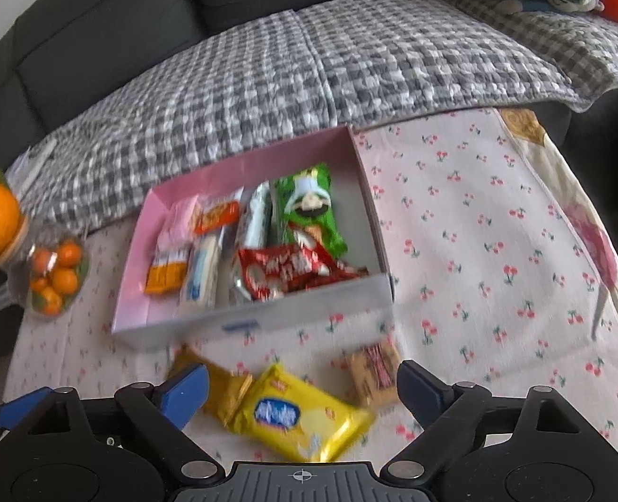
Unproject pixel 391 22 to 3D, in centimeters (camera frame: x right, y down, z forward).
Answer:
(13.3, -37.4, 47.6)

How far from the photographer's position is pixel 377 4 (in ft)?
1.853

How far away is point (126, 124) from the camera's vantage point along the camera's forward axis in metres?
0.512

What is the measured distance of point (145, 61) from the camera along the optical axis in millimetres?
712

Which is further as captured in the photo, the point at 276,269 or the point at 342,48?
the point at 342,48

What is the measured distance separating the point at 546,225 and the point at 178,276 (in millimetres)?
356

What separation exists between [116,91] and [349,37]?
0.607 meters

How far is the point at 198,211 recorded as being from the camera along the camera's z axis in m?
0.368

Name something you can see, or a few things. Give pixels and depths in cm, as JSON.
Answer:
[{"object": "counter", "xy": [492, 248], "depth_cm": 27.0}, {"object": "yellow packet", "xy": [297, 418], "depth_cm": 21.4}]

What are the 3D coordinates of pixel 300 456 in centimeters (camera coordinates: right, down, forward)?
(-0.5, 12.9, 19.6)

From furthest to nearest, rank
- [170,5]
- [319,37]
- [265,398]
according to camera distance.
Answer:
[170,5] → [319,37] → [265,398]

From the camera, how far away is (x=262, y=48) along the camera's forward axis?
20.75 inches

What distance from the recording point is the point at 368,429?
21.5 centimetres

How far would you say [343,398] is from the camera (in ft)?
0.767

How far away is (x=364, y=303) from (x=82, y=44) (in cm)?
95.2

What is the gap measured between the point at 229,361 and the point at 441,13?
0.619 m

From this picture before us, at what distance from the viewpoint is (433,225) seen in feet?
0.983

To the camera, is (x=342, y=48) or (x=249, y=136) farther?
(x=342, y=48)
